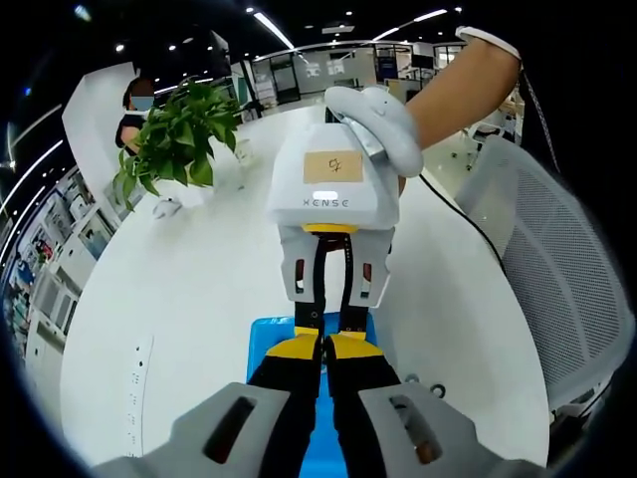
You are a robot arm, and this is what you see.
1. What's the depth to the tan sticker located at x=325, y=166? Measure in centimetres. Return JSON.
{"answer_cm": 9}
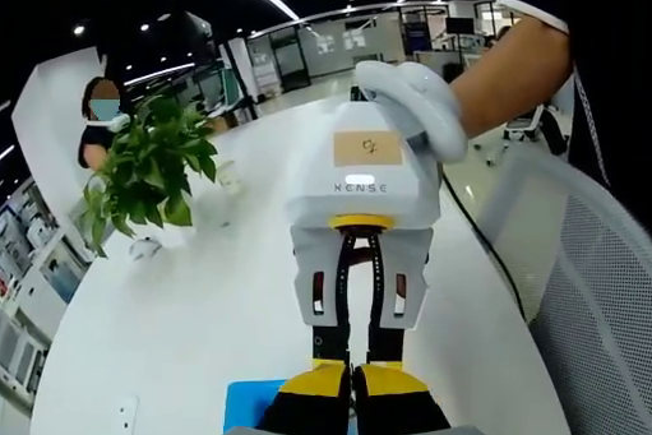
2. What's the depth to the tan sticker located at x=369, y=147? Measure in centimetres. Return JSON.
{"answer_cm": 10}
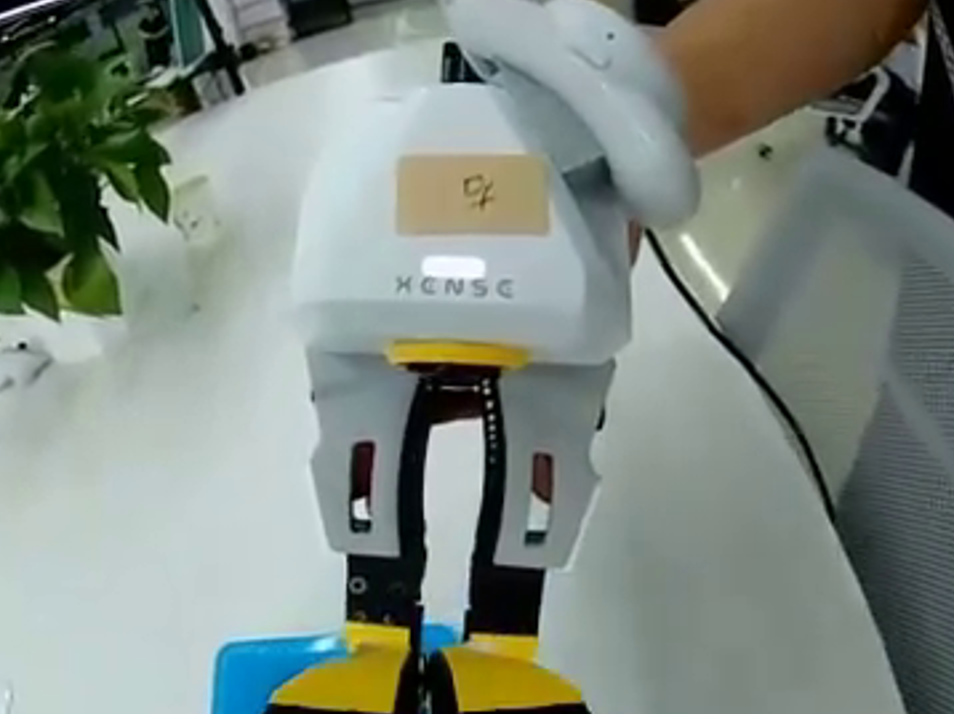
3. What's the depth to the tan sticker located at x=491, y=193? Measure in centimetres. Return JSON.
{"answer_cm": 9}
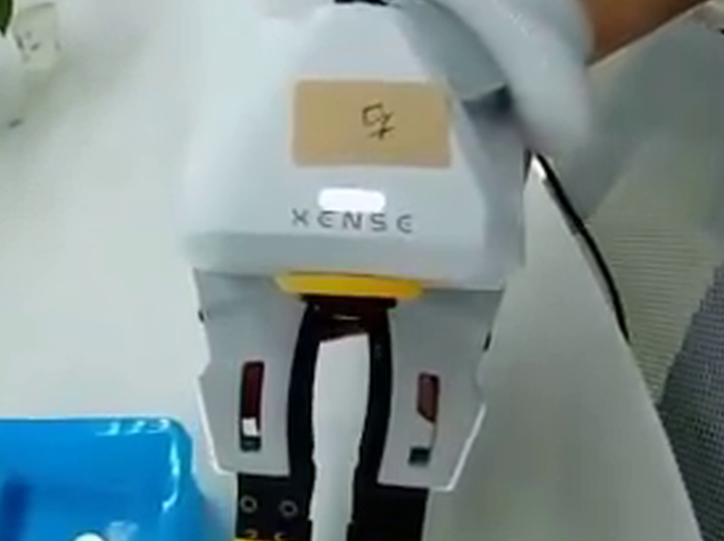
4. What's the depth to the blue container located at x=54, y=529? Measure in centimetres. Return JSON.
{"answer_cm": 23}
